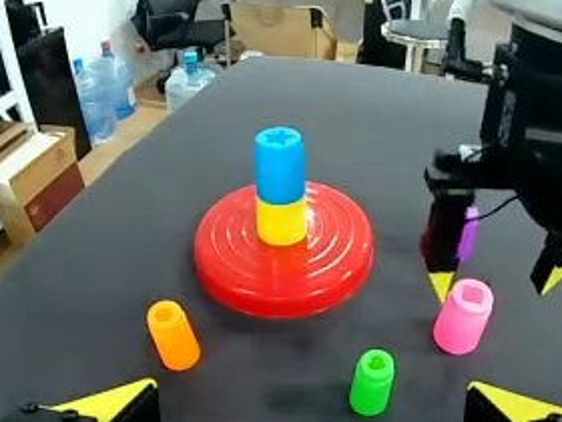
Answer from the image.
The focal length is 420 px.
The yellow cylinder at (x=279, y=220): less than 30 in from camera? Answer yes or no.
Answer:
yes
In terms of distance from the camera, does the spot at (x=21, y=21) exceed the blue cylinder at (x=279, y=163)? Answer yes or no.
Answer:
yes
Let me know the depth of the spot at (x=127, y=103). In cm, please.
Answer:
approx. 257.7 cm
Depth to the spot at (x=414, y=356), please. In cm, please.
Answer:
approx. 31.6 cm
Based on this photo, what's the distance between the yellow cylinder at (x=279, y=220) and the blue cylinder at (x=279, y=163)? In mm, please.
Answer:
approx. 59 mm
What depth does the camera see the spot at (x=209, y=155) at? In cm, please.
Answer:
approx. 61.2 cm
